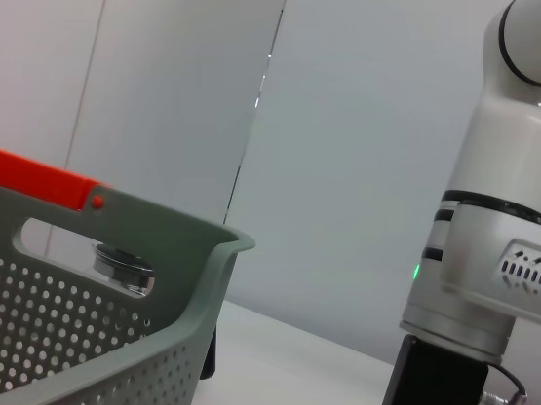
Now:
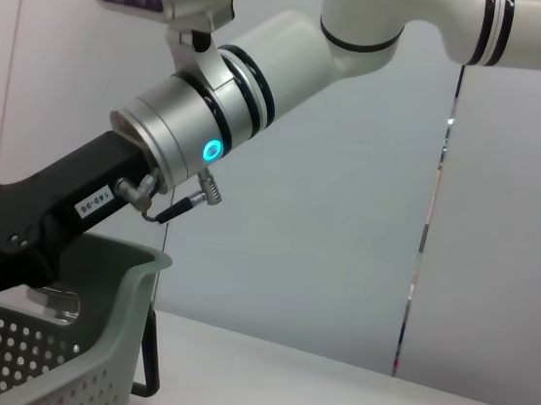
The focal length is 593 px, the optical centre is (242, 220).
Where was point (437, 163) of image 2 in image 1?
hidden
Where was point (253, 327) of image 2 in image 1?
[306, 320]
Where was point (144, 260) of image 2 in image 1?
[229, 239]
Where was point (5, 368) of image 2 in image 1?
[74, 335]
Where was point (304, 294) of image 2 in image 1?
[362, 292]
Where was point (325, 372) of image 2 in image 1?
[379, 373]
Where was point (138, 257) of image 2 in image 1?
[219, 235]
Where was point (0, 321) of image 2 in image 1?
[73, 288]
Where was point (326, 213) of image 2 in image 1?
[392, 211]
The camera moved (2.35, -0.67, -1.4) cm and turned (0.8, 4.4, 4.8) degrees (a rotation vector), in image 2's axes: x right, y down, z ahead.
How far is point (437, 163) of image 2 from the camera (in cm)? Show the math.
In image 1: hidden, so can't triangulate
Estimated depth ≈ 85.9 cm
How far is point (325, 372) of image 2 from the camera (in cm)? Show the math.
In image 1: (379, 373)
Lens distortion: small
Corrected for the turn = (379, 373) rotated by (-0.8, -4.4, -4.8) degrees = (345, 369)
Parallax in x = 345 - 325 = 20 px
Pixels from centre = 345 - 242 = 103 px
Depth = (focal length · move right - pixels from centre · move ahead) / parallax = (593 · 2.35 - 103 · (-1.4)) / 20 = (1393.55 - (-144.2)) / 20 = 1537.75 / 20 = 76.9 cm
